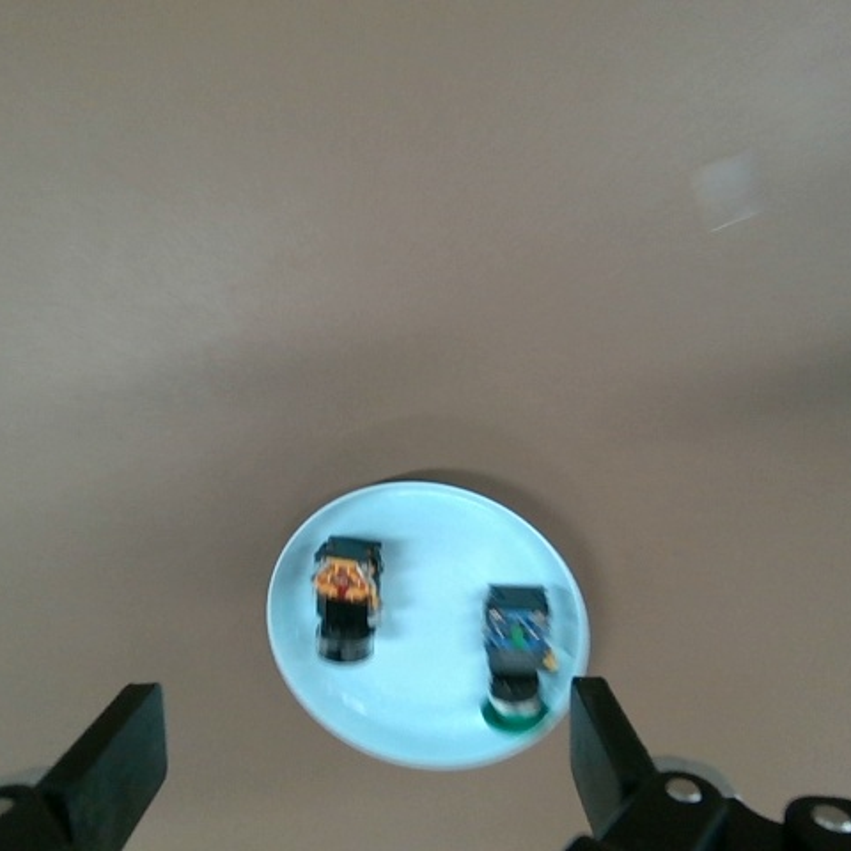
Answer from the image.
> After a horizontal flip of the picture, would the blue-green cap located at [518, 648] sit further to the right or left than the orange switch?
left
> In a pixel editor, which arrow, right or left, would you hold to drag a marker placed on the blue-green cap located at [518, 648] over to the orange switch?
left
